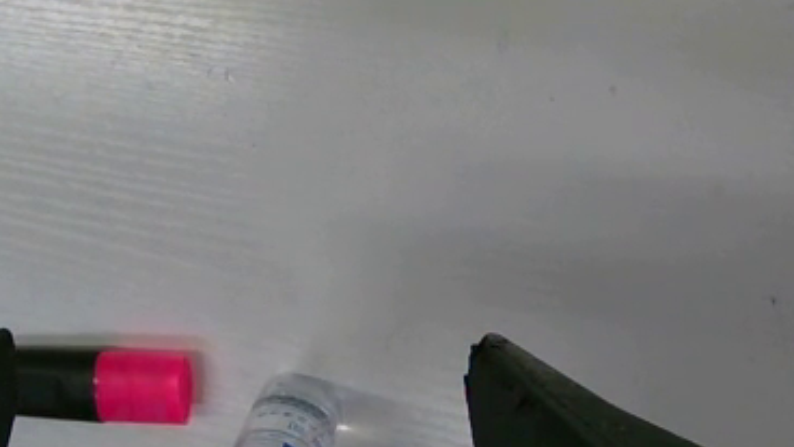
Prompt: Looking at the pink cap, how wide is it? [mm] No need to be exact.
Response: Somewhere near 35 mm.

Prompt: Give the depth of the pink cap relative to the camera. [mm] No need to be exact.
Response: It's about 300 mm away.

